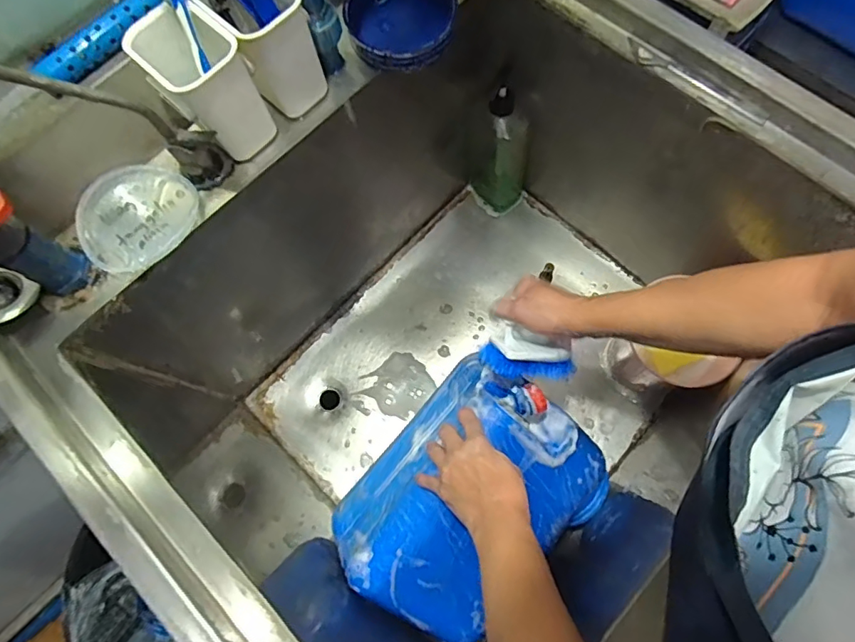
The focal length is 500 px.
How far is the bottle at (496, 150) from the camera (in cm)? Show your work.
Edges: (511, 89), (485, 209)
True size ~ 19.5 cm
Size in the image = sqrt((511 - 485)**2 + (209 - 89)**2) = 123 px
Distance = focal length * true size / size in the image = 500 * 19.5 / 123 = 79.3 cm
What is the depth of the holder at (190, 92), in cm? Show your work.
Edges: (151, 11), (268, 145)
True size ~ 16.6 cm
Size in the image = sqrt((268 - 151)**2 + (145 - 11)**2) = 178 px
Distance = focal length * true size / size in the image = 500 * 16.6 / 178 = 46.6 cm
